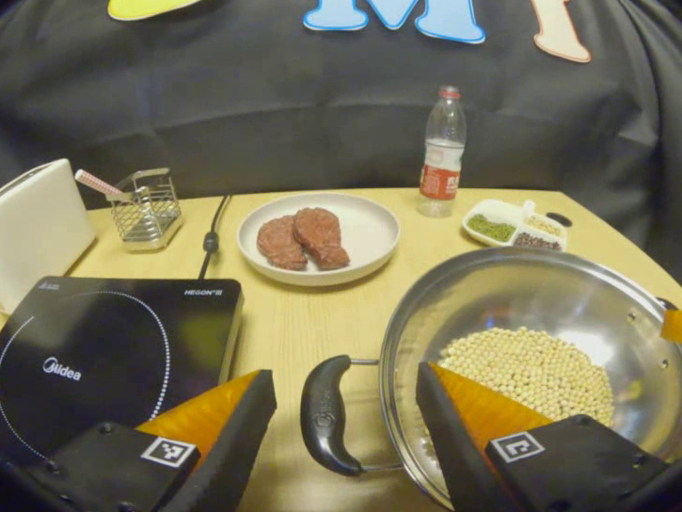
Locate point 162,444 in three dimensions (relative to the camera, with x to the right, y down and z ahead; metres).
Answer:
(-0.057, 0.071, 0.066)

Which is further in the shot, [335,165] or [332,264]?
[335,165]

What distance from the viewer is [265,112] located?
17.83 inches

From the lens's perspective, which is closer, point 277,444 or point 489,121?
point 277,444

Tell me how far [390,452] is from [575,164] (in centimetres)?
75.9

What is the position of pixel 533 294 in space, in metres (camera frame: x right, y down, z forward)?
(0.185, 0.043, 0.244)

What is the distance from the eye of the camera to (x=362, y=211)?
44.5 cm

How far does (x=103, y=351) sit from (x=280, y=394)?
0.495ft

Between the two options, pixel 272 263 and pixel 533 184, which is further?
pixel 533 184

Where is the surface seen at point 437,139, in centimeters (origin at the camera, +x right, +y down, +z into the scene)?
(14.6, -19.6, 40.2)

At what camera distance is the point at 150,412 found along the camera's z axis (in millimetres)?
137

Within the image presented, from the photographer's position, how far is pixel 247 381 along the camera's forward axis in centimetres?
13.2

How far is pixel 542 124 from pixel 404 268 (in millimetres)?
504

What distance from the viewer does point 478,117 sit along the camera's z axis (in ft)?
1.574

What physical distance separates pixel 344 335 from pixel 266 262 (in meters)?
0.146

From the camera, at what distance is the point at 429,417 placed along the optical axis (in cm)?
11.4

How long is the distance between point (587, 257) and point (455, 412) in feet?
1.413

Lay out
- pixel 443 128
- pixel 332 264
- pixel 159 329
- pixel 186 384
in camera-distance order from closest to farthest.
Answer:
pixel 186 384 → pixel 159 329 → pixel 332 264 → pixel 443 128

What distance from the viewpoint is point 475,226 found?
40.8cm

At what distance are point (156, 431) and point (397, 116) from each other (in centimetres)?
56.0

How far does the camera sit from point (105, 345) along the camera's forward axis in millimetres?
176

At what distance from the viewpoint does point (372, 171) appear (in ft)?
1.791

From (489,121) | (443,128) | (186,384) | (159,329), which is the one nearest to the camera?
(186,384)
